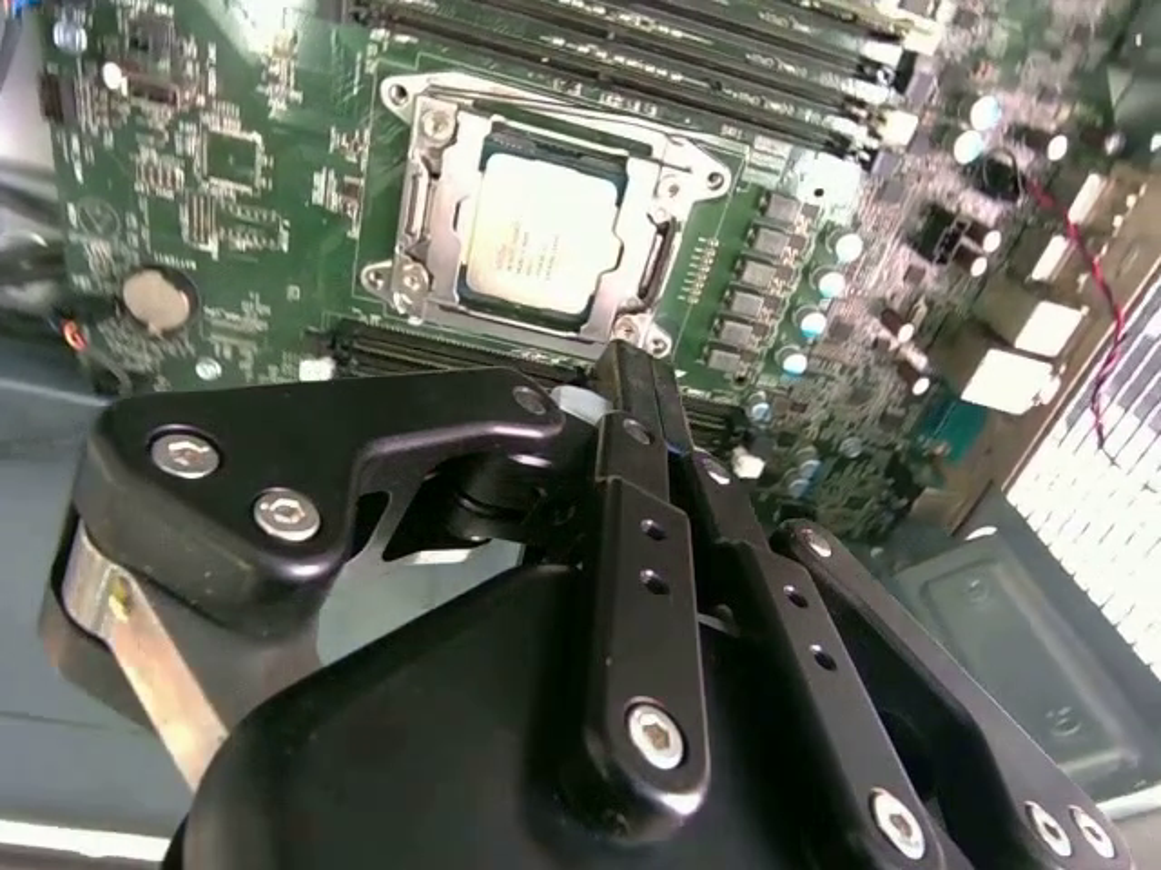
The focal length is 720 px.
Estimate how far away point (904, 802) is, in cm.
6.7
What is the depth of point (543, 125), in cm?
20.2
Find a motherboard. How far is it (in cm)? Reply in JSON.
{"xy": [764, 191], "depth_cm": 21.5}
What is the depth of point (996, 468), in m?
0.234
